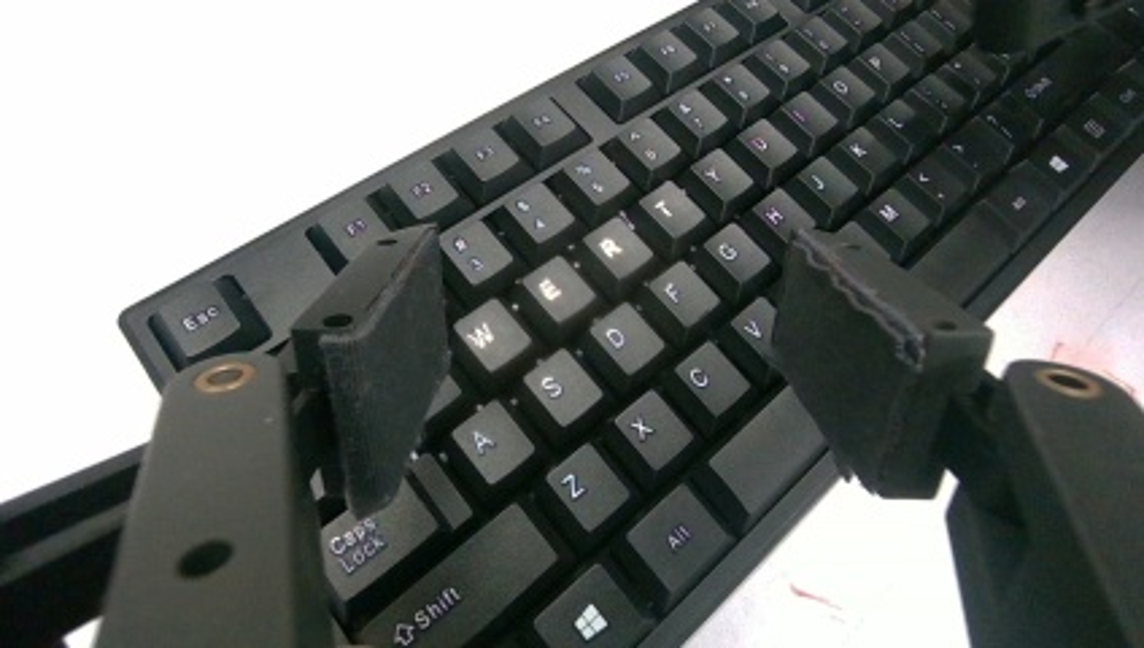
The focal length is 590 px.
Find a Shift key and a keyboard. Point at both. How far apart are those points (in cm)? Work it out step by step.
Shift key: pixel (470, 589), depth ~ 10.9 cm
Keyboard: pixel (621, 468), depth ~ 12.6 cm
Gap in the image plane ~ 3.5 cm
Depth gap = 12.6 - 10.9 = 1.7 cm
Total distance = sqrt(gap in the image plane**2 + depth gap**2) = sqrt(3.5**2 + 1.7**2) = 3.9 cm
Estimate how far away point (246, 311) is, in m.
0.129
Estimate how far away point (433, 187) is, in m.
0.144
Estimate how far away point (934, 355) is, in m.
0.071
